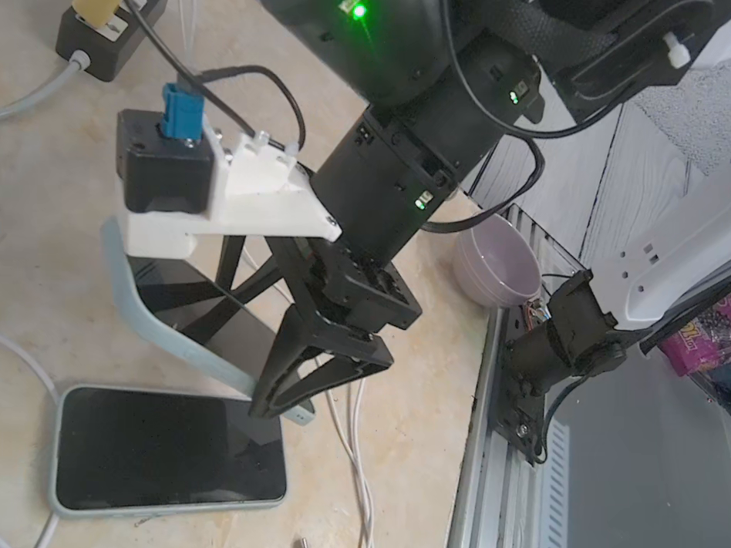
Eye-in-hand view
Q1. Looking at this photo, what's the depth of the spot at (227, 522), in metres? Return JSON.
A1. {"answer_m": 0.324}

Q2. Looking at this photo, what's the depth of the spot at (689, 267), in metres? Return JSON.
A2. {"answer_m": 0.438}

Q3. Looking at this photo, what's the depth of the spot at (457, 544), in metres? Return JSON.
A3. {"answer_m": 0.423}

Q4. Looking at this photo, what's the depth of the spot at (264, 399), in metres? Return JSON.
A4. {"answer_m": 0.280}

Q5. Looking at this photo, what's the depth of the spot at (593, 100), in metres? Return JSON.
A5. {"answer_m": 0.219}

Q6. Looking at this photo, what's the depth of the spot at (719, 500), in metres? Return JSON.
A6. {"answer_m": 0.722}

